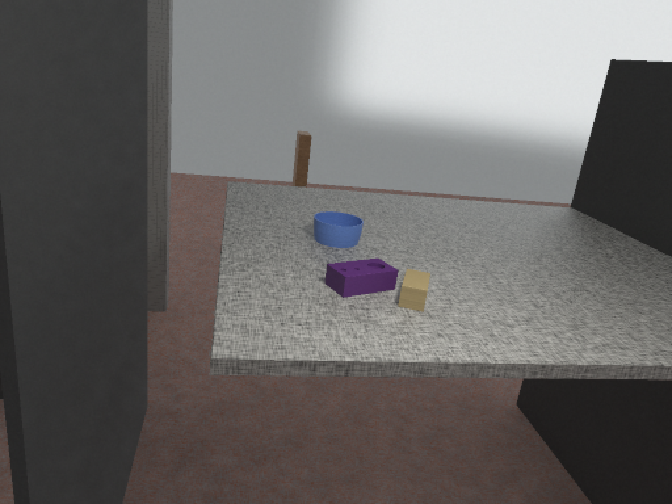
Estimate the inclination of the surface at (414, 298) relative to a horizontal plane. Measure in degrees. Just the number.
90
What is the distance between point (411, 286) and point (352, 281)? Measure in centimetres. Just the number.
10.7
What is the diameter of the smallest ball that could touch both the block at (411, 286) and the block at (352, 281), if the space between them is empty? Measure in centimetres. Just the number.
1.5
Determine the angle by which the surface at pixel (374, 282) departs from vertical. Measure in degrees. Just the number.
0
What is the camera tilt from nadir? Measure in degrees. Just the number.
70
